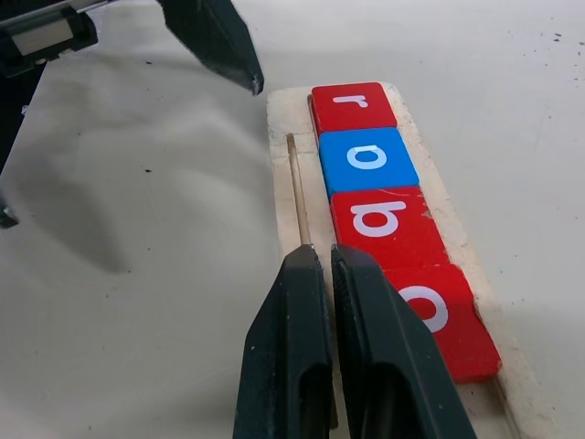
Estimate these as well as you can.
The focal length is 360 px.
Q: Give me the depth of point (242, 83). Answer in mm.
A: 119 mm.
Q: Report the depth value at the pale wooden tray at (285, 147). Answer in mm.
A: 144 mm.
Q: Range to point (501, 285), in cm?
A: 11.1 cm.
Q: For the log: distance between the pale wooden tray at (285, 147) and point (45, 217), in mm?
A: 93 mm.
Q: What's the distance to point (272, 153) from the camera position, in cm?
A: 14.2 cm.
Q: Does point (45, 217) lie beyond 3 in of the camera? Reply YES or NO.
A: YES.
